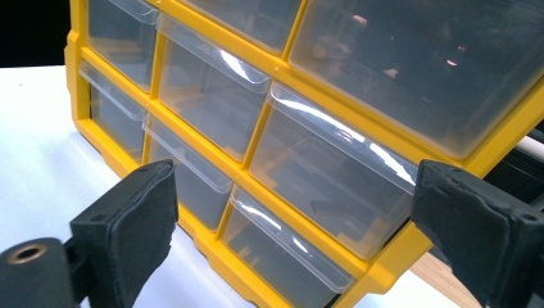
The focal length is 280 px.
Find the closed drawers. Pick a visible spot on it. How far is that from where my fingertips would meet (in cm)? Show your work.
Where the fingertips would meet: at (293, 170), depth ≈ 11.2 cm
Closed drawers: at (321, 173), depth ≈ 19.2 cm
Forward = object depth - fingertip depth = 19.2 - 11.2 = 8.0 cm
Right of the fingertips ≈ 2.5 cm
Down from the fingertips ≈ 0.7 cm
Distance = √(forward² + right² + down²) = √(8.0² + 2.5² + 0.7²) = 8.4 cm
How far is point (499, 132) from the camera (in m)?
0.12
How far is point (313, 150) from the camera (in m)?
0.19
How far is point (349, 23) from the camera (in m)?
0.15
